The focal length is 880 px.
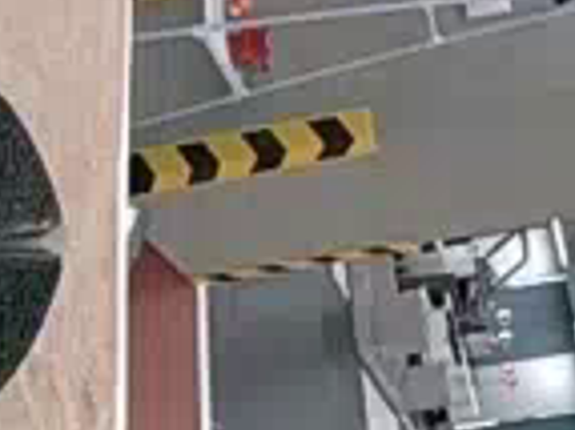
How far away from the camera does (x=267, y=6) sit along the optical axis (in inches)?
101.53

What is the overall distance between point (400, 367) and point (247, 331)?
4.413 metres

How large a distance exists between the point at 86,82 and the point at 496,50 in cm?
193.6

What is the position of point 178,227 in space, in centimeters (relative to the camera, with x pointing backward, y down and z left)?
(-273.6, 4.0, 32.9)

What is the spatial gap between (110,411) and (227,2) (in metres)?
1.984

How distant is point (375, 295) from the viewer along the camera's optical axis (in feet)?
24.040

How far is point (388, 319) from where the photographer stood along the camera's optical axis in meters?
6.980

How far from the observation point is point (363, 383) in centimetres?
680.3

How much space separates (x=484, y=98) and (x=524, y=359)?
38.302 feet

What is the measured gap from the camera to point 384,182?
8.402ft

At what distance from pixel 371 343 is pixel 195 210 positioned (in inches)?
176.29

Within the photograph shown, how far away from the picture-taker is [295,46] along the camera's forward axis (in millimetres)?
2488

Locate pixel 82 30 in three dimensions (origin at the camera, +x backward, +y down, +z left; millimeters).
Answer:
(-534, -110, 121)

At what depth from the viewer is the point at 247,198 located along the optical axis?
8.529 feet

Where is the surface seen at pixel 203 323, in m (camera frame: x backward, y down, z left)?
(-3.280, 0.407, 0.307)

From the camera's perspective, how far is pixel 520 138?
2.392 m

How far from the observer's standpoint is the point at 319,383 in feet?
16.788

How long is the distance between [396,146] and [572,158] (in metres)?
0.551
